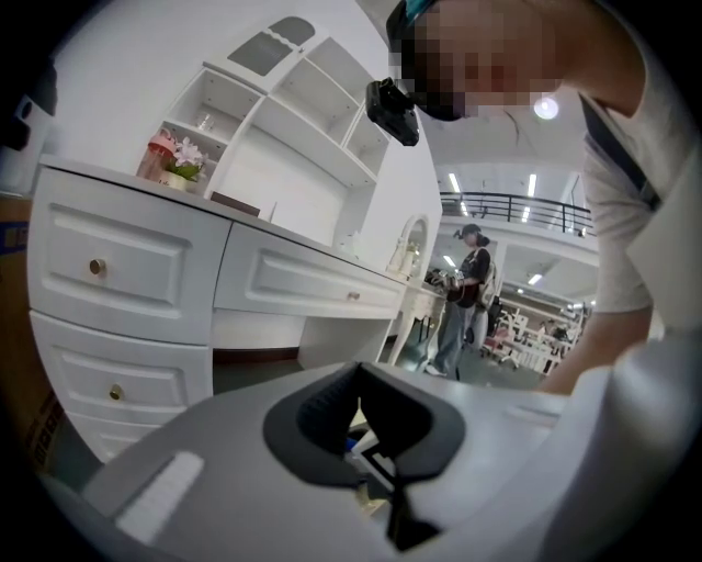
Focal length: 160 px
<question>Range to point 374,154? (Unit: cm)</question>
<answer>Approx. 91.9 cm.</answer>
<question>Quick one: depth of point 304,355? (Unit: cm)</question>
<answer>Approx. 102.7 cm.</answer>
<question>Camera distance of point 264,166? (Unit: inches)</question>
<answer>Approx. 26.0 in.</answer>
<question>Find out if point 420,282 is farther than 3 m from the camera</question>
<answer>No.</answer>
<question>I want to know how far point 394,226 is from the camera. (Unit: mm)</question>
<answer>Approx. 1484 mm.</answer>
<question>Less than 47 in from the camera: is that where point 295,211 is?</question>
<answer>Yes.</answer>
